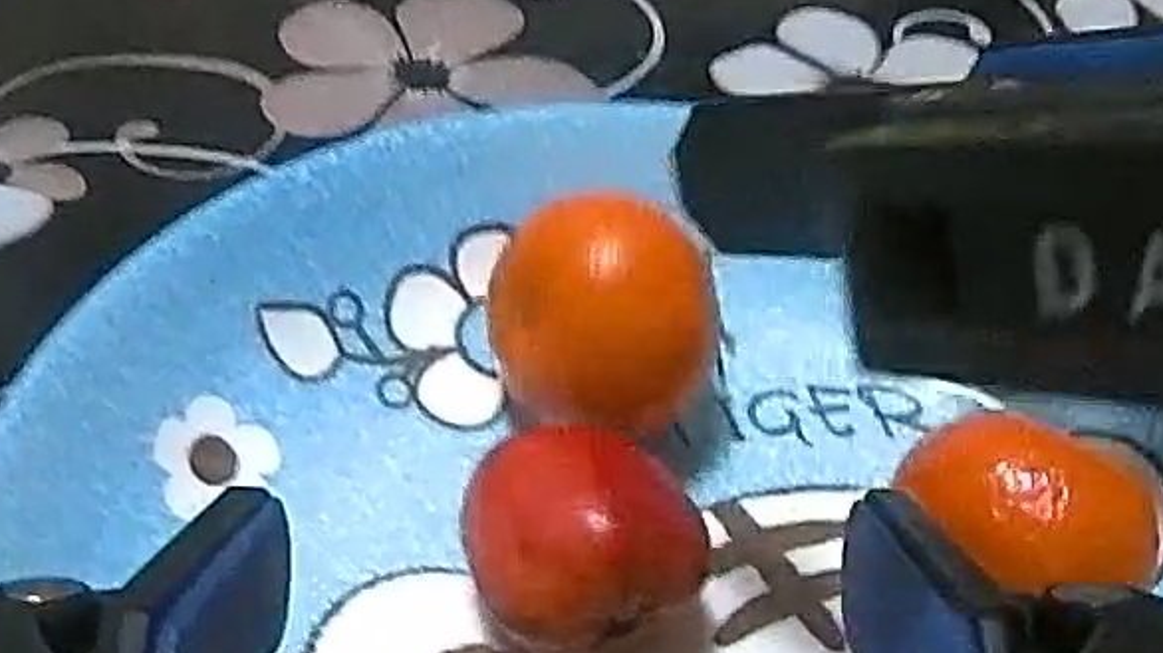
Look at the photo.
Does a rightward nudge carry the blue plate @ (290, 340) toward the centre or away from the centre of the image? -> Toward the centre.
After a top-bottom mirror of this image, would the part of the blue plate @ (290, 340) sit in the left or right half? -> Left.
